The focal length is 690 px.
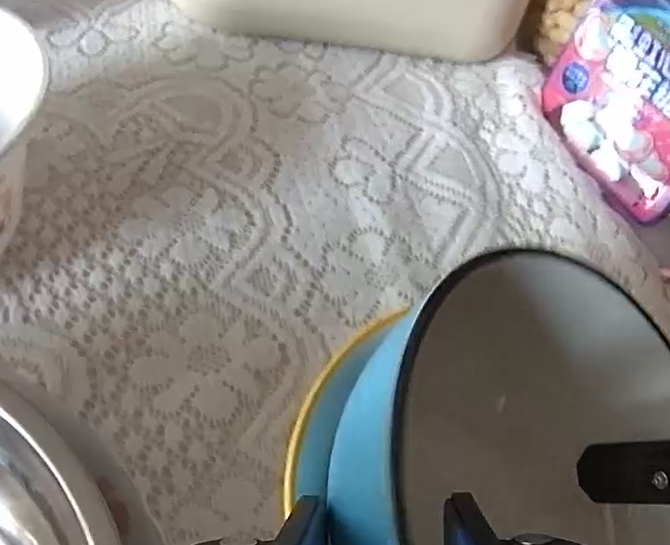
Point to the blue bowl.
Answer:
(373, 473)

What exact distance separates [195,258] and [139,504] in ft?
0.48

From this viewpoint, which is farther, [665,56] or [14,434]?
[665,56]

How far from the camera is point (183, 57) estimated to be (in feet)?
1.34

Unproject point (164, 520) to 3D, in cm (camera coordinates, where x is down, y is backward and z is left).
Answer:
(8.8, -23.4, 6.3)

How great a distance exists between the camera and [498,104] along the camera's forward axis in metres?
0.45

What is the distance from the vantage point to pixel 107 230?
12.30 inches

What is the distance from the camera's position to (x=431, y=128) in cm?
41.6

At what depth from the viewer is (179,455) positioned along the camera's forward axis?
25.1cm

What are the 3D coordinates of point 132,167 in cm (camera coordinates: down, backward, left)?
(-5.4, -33.9, 10.2)

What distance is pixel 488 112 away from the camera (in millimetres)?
440

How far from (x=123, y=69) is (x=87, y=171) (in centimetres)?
9.0

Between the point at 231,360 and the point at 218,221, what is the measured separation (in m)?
0.08

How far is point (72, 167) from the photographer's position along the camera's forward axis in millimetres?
332

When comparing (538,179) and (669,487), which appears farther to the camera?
(538,179)

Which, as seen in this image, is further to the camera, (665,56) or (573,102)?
(573,102)

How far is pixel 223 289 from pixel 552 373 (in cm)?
15.9

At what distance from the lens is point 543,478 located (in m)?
0.19
